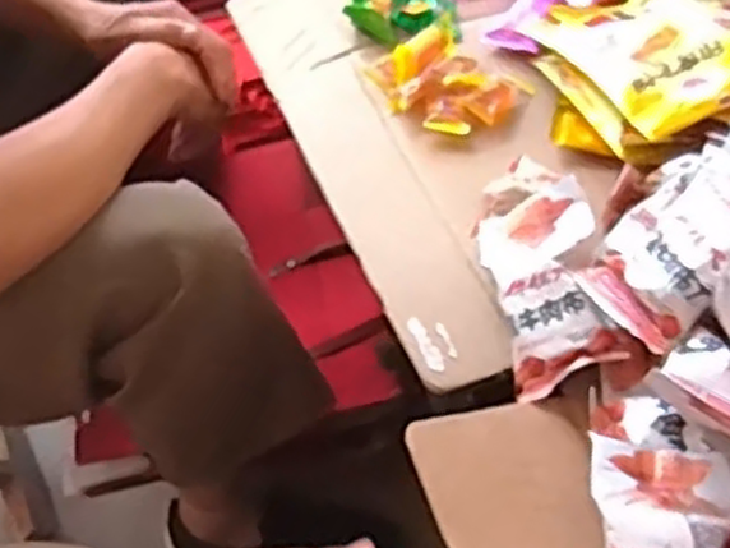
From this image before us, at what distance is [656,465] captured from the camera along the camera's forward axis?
533mm

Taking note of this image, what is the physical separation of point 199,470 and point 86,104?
1.074 ft

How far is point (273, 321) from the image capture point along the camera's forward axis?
2.390ft

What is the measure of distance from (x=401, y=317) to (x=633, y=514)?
212 millimetres

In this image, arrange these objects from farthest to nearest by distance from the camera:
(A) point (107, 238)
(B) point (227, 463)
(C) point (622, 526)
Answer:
(B) point (227, 463), (A) point (107, 238), (C) point (622, 526)

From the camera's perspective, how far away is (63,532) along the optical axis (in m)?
1.048

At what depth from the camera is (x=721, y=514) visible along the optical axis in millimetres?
510

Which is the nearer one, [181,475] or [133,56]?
[133,56]

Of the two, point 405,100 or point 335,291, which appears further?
point 335,291

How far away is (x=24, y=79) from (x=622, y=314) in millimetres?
624

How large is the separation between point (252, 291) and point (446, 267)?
14.0cm

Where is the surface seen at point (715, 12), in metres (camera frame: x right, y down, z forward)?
(0.258, -0.192, 0.731)

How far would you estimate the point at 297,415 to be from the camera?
826 mm

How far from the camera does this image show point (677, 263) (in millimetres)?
563

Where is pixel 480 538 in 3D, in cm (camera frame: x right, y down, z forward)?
(6.3, 14.5, 52.6)

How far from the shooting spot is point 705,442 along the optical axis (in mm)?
545

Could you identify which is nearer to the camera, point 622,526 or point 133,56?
point 622,526

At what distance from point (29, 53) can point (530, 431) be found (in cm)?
59.5

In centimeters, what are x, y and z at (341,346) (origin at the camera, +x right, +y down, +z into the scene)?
(-2.3, 7.3, 96.6)

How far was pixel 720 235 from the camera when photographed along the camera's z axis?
55.8cm

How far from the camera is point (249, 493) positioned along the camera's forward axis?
102.0 cm

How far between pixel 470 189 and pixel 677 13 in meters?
0.205

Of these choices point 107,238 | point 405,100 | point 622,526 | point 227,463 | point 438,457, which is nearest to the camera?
point 622,526
